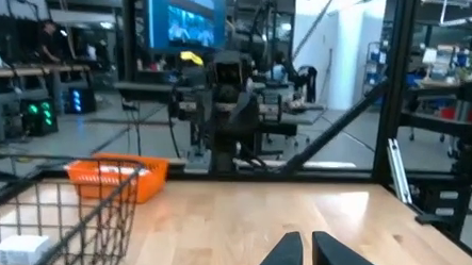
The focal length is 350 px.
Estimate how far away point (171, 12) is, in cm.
126.4
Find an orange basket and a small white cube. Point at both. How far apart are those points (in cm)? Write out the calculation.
Orange basket: pixel (85, 168), depth ≈ 61.3 cm
Small white cube: pixel (21, 248), depth ≈ 38.5 cm
Difference across the image ≈ 11.2 cm
Depth difference = 61.3 - 38.5 = 22.8 cm
Straight-line distance = √(difference across the image² + depth difference²) = √(11.2² + 22.8²) = 25.4 cm
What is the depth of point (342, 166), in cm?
86.1
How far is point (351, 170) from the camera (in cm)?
81.4
